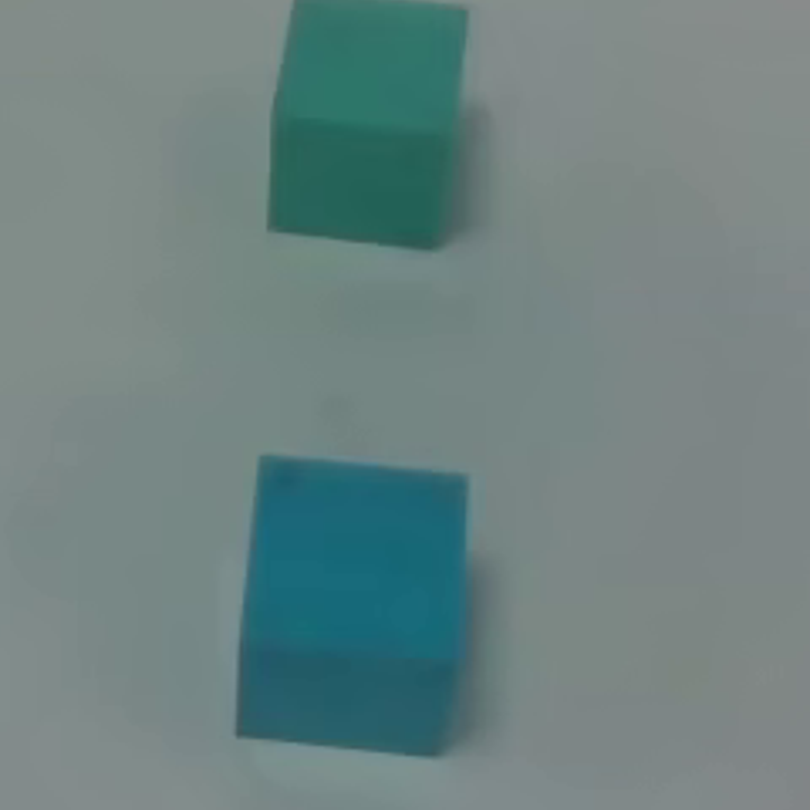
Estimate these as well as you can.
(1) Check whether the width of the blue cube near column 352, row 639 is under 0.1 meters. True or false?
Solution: true
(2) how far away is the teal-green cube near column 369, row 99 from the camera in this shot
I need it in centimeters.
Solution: 46.7 centimeters
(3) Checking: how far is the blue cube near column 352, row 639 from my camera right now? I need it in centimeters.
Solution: 38.0 centimeters
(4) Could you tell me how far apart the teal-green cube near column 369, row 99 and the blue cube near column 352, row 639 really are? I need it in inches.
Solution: 5.6 inches
